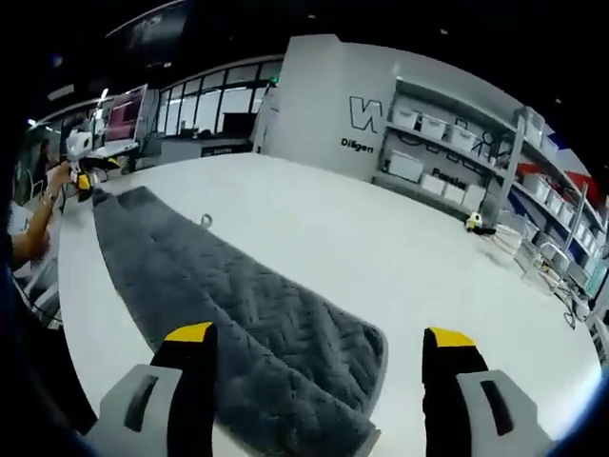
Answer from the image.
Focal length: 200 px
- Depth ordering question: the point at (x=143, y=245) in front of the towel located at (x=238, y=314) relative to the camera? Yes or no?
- No.
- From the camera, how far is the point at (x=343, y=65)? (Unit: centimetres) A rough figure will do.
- 200 cm.
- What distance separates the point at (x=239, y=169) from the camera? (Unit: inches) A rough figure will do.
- 30 in.
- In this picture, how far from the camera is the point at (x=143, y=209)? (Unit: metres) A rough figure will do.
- 0.34 m.
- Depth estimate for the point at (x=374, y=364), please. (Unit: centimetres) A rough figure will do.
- 17 cm.
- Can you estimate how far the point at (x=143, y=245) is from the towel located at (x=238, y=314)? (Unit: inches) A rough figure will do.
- 8 in.
